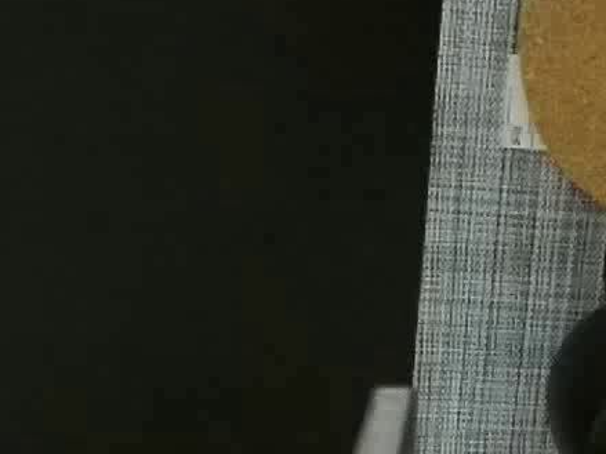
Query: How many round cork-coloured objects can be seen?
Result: One
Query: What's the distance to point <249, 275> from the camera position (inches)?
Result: 20.5 inches
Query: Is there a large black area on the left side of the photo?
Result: Yes, there is.
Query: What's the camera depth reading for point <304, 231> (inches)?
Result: 20.1 inches
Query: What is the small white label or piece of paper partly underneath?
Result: It is partly under the round tan cork-like object.
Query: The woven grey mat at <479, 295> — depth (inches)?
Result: 20.1 inches
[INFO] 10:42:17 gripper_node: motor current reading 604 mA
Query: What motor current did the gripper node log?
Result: 604 mA
